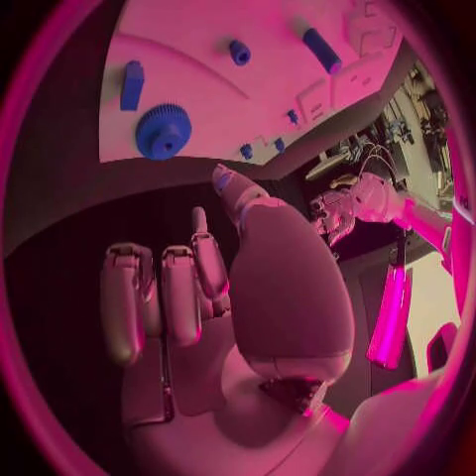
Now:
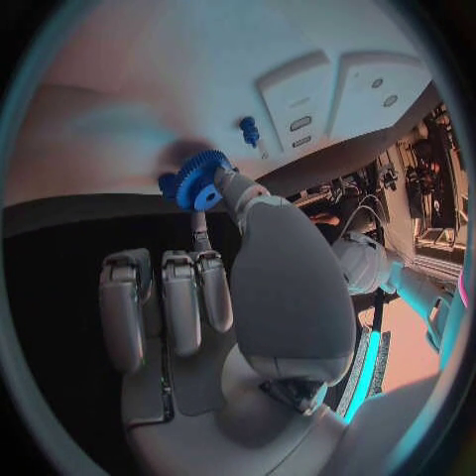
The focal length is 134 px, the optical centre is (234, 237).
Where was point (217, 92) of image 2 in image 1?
[282, 102]
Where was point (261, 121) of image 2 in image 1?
[297, 111]
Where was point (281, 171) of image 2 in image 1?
[305, 136]
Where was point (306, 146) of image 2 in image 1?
[321, 117]
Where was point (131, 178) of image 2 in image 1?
[228, 146]
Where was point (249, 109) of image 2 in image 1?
[292, 106]
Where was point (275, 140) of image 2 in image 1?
[303, 118]
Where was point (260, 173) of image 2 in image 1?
[291, 140]
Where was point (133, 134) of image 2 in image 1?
[244, 120]
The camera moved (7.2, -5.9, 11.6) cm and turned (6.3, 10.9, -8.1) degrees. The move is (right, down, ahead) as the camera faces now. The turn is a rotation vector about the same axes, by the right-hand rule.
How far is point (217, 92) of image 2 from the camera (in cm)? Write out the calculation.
Match in image 1: (282, 102)
Lens distortion: too large to triangulate
Estimated depth ≈ 6.8 cm
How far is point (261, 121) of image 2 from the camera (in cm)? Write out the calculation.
Match in image 1: (297, 111)
Lens distortion: too large to triangulate
Estimated depth ≈ 10.6 cm
